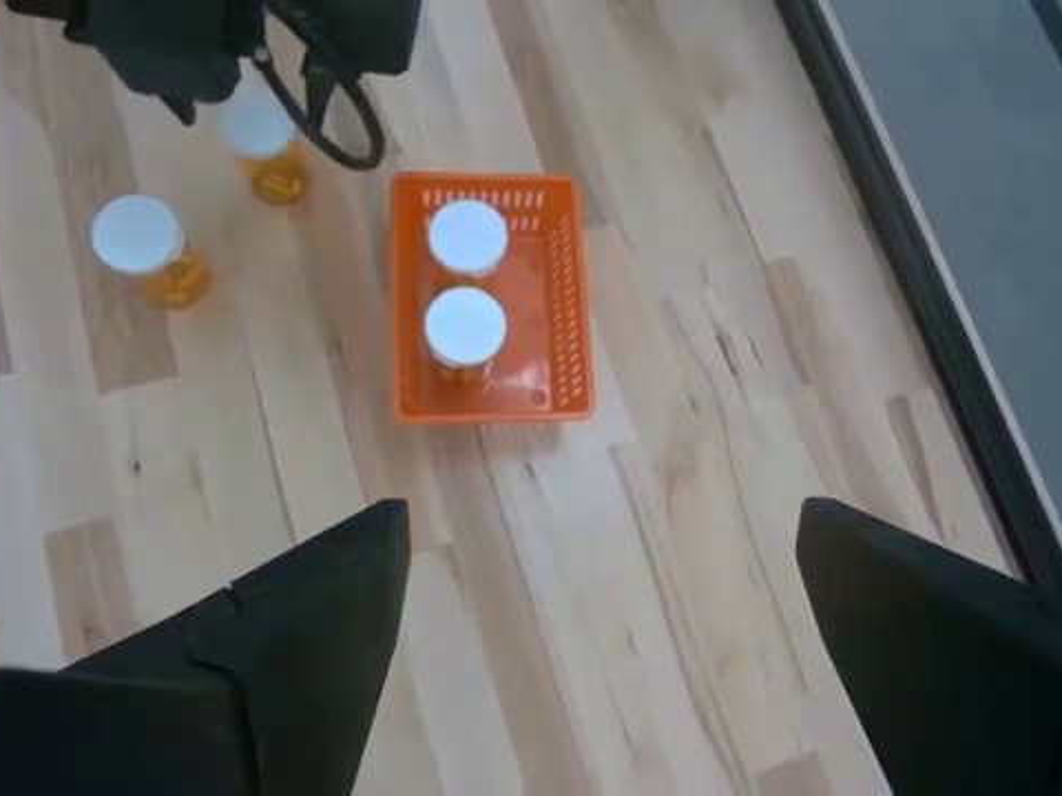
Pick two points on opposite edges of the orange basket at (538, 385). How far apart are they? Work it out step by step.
Real span ≈ 15.0 cm
Edges: (486, 175), (494, 420)
Apparent span = √((494 − 486)² + (420 − 175)²) = 245 px
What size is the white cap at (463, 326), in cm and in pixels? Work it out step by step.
Real span ≈ 4.4 cm
Edges: (425, 326), (505, 326)
Apparent span = 505 − 425 = 80 px
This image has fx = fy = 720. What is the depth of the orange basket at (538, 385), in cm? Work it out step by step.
Distance from the camera = focal length × real span / apparent span = 720 × 15.0 / 245 = 44.1 cm
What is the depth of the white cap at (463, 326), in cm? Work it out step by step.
Distance from the camera = focal length × real span / apparent span = 720 × 4.4 / 80 = 39.6 cm
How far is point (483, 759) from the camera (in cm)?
40.7
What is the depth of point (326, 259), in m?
0.47
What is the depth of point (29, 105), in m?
0.46
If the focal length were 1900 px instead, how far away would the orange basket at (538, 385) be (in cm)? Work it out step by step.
Distance from the camera = focal length × real span / apparent span = 1900 × 15.0 / 245 = 116.3 cm
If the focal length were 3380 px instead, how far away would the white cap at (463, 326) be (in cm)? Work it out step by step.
Distance from the camera = focal length × real span / apparent span = 3380 × 4.4 / 80 = 185.9 cm
